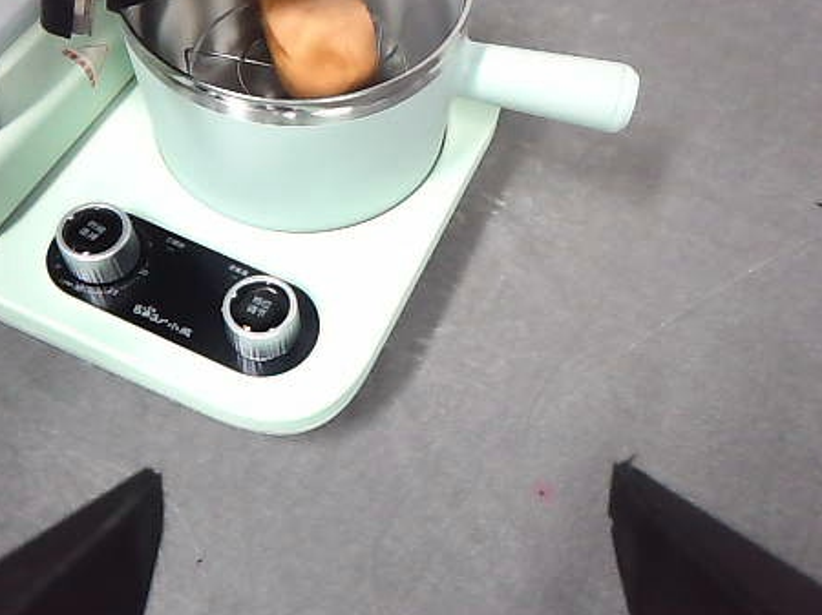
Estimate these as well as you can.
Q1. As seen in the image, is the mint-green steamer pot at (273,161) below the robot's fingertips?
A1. No.

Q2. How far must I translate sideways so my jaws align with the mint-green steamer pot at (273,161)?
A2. Left: 48 millimeters.

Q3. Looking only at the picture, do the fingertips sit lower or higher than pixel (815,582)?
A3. Higher.

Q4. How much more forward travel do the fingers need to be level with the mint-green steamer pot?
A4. 248 millimeters.

